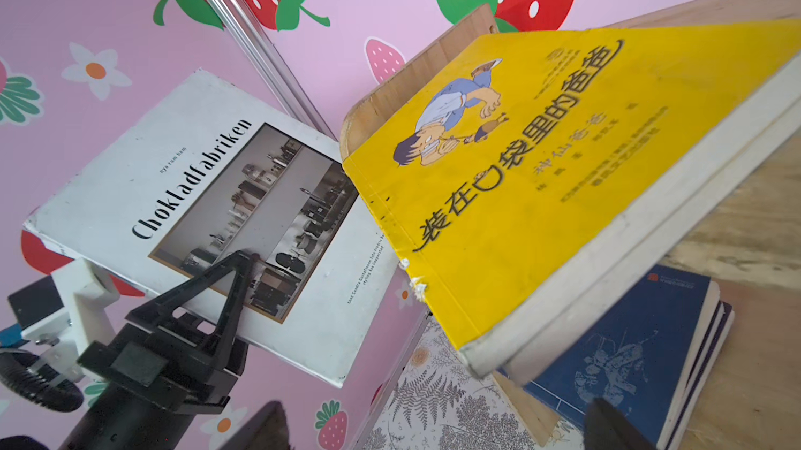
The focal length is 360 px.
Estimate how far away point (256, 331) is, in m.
0.27
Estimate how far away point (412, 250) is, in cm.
14.2
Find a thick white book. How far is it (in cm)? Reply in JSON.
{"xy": [218, 178], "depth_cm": 30.7}
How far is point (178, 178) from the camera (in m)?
0.30
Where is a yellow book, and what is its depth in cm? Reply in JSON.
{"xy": [568, 147], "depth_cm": 13.1}
